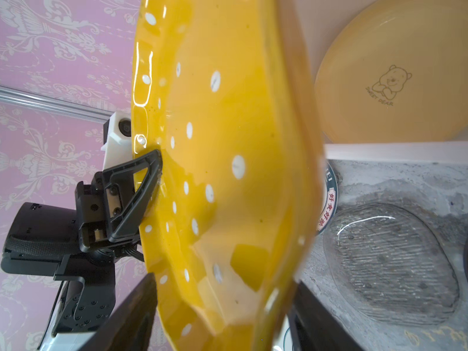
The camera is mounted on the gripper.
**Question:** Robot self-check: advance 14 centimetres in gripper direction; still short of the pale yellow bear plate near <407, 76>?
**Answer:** yes

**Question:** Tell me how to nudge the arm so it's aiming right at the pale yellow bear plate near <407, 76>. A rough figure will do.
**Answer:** 25 centimetres to the right and 8 centimetres up

